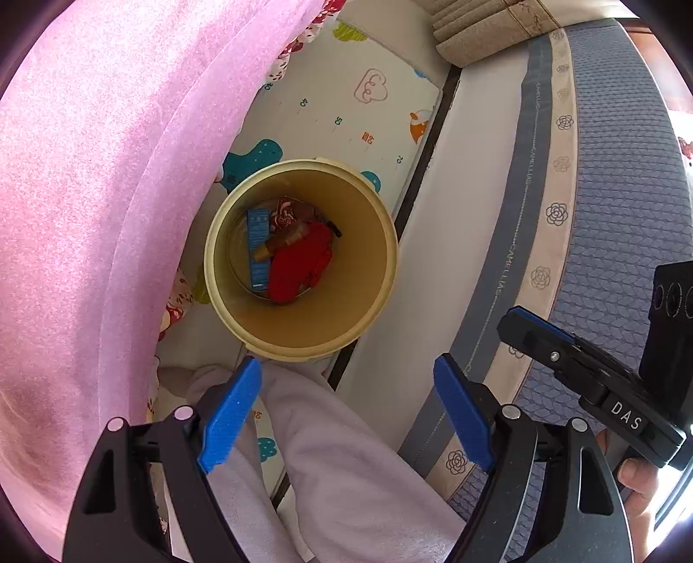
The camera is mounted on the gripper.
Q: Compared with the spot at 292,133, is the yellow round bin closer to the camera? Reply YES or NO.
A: YES.
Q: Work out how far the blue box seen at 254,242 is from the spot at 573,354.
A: About 54 cm.
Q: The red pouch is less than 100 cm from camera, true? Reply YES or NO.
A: YES.
